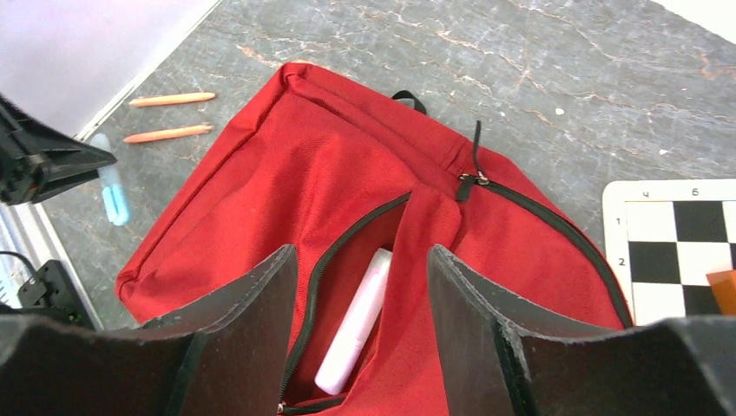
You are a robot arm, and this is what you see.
Please determine whether point (x=582, y=168) is closer to the camera than point (x=18, y=285).
yes

Is point (x=274, y=358) nearer the camera than point (x=327, y=393) is?
yes

How far into the scene is point (x=578, y=204), counting from the camera (m)? Leave out the unit.
0.355

For this image, determine the depth of point (x=673, y=194). I need it in m. Leave out the unit.
0.335

